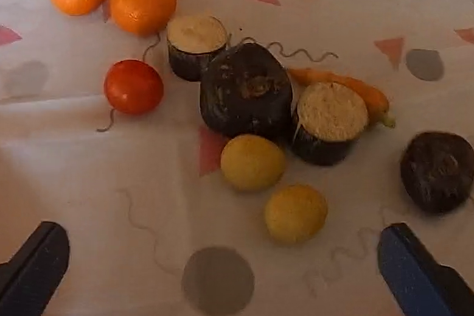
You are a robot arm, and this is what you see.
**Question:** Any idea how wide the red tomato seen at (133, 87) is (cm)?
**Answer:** 3.0

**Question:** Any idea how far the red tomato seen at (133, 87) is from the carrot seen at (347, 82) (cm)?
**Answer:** 10.9

